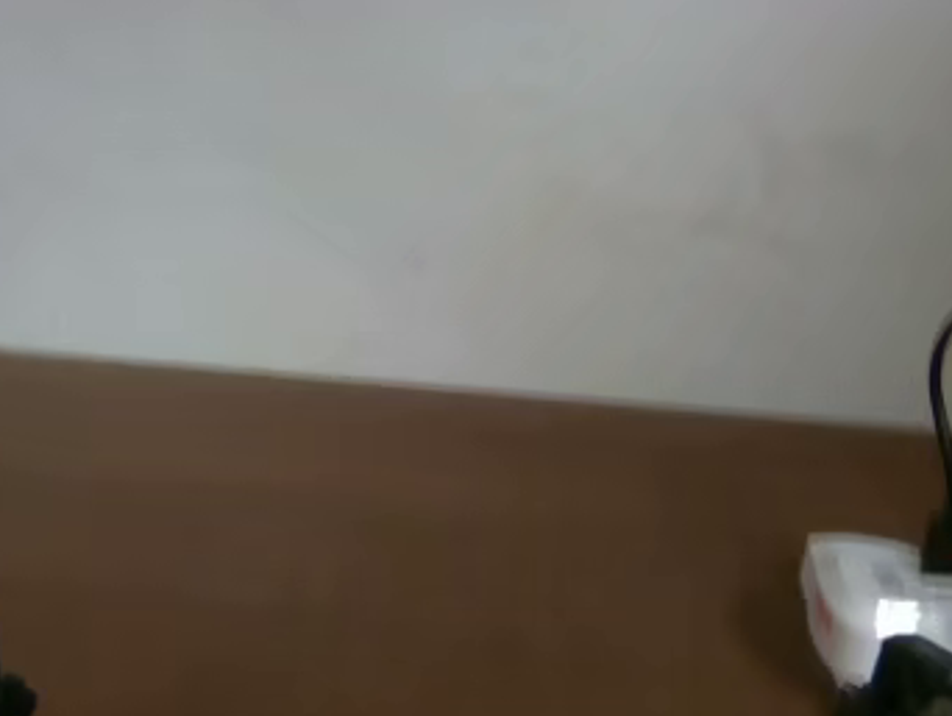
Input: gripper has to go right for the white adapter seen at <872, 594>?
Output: Yep.
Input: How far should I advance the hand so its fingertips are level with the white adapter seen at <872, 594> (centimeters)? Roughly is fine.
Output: Approximately 21 centimeters.
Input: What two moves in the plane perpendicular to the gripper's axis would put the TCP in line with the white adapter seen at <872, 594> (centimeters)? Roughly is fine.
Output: 17 centimeters to the right, then 17 centimeters down.
